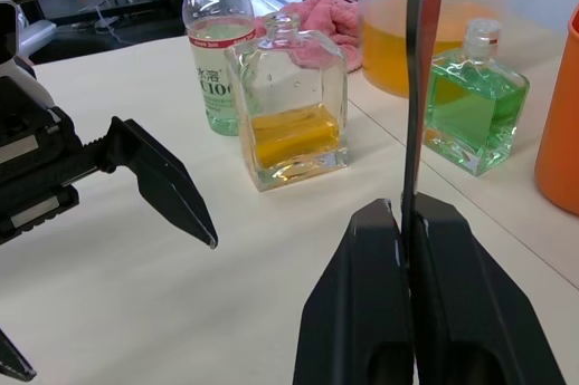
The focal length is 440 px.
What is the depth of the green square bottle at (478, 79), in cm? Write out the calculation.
Actual span: about 13.0 cm
Edges: (455, 163), (495, 21)
Span in the image = sqrt((495 - 455)^2 + (163 - 21)^2) = 148 px
Depth = focal length * actual span / span in the image = 440 * 13.0 / 148 = 38.6 cm
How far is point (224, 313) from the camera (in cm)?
28.6
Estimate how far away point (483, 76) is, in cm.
37.4
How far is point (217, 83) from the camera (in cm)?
41.7
